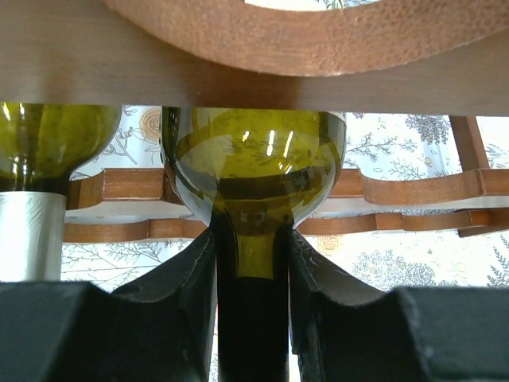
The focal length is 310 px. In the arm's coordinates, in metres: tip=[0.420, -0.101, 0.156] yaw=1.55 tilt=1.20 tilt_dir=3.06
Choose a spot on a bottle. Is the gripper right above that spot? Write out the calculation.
Bottle: at (251, 171)
Going straight down, the gripper lands at: (251, 234)
Error right in the image ≈ -0.008 m
Error up in the image ≈ 0.010 m
Image right, in the arm's axes = (cos(yaw), sin(yaw)) = (cos(1.55), sin(1.55)) = (0.021, 1.000)
Image up, in the arm's axes = (-sin(yaw), cos(yaw)) = (-1.000, 0.021)
Move = error right × image right + error up × image up = -0.008 × (0.021, 1.000) + 0.010 × (-1.000, 0.021) = (-0.010, -0.008) m
Target = tip + move = (0.420, -0.101) + (-0.010, -0.008) = (0.410, -0.109) m
Length of the move = √((-0.010)² + (-0.008)²) = 0.013 m
Lined up (within 0.02 m)? 0.013 < 0.02, so yes
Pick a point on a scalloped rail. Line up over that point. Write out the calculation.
Scalloped rail: at (154, 228)
Going straight down, the gripper lands at: (251, 234)
Error right in the image ≈ -0.062 m
Error up in the image ≈ 0.023 m
Image right, in the arm's axes = (cos(yaw), sin(yaw)) = (cos(1.55), sin(1.55)) = (0.021, 1.000)
Image up, in the arm's axes = (-sin(yaw), cos(yaw)) = (-1.000, 0.021)
Move = error right × image right + error up × image up = -0.062 × (0.021, 1.000) + 0.023 × (-1.000, 0.021) = (-0.024, -0.062) m
Target = tip + move = (0.420, -0.101) + (-0.024, -0.062) = (0.396, -0.163) m
Length of the move = √((-0.024)² + (-0.062)²) = 0.066 m
Lined up before the move (within 0.02 m)? 0.066 ≥ 0.02, so no
